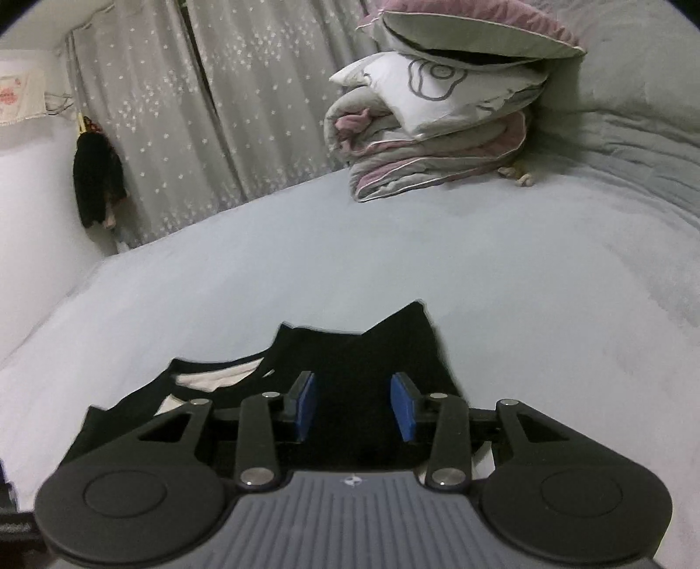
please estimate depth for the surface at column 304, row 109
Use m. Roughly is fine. 1.99 m.
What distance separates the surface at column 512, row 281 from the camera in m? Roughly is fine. 0.31 m.
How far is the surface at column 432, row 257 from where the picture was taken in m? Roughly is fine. 0.41 m.
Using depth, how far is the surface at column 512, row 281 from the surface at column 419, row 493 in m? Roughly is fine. 0.31 m.
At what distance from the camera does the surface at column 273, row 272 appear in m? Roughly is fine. 0.52 m.
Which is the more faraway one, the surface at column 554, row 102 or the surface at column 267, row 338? The surface at column 554, row 102.
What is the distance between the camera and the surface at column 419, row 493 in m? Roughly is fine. 0.05 m.
